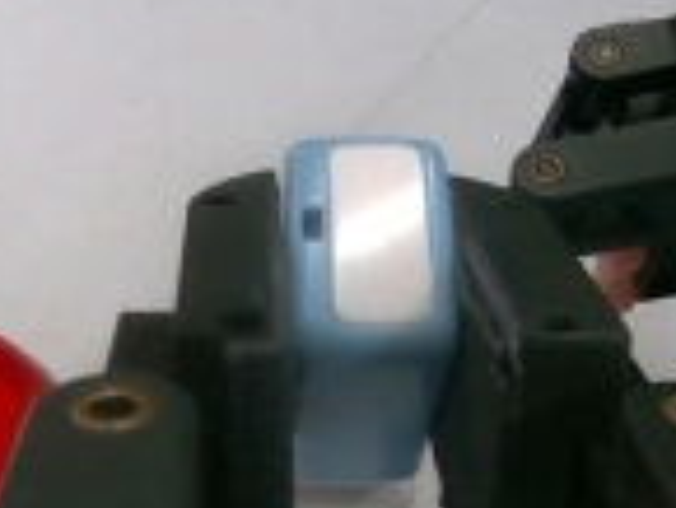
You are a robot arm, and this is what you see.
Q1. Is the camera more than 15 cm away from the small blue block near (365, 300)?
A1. Nope.

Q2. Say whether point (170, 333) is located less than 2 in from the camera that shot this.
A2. Nope.

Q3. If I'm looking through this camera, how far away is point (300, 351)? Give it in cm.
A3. Approximately 10.0 cm.

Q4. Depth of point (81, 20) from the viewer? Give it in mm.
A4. Approximately 335 mm.

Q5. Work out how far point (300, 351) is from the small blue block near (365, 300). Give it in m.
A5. Approximately 0.008 m.

